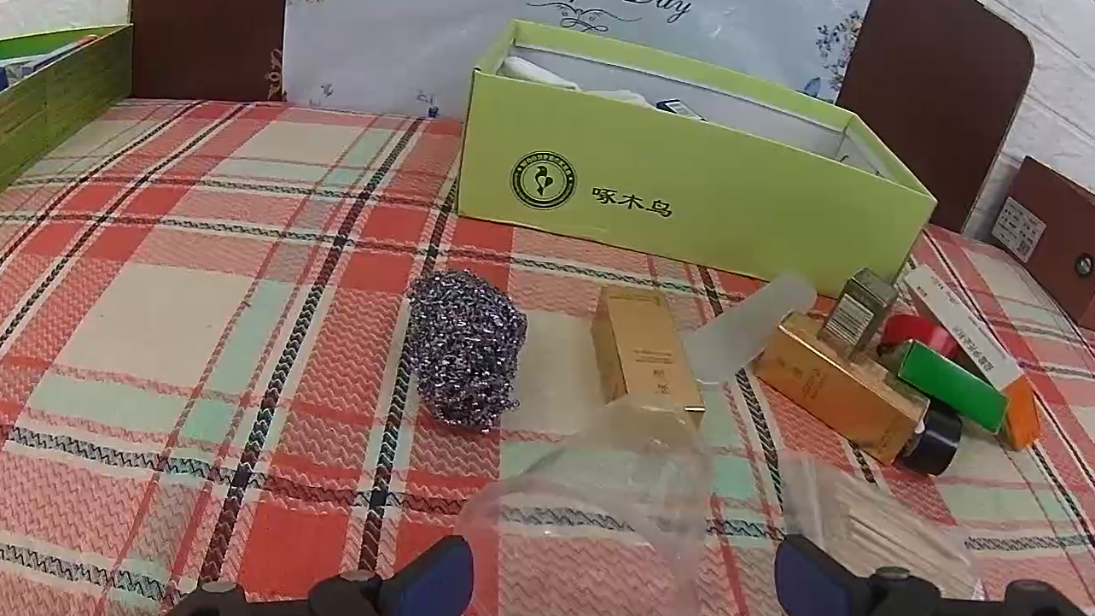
Input: If the checked cloth at column 179, row 372 were dragged vertically to the bottom of the photo, would the bottom-right quarter contain it?
Output: No
Input: Which half of a mirrored copy of this photo contains the part of the checked cloth at column 179, row 372, left or right?
Output: Right
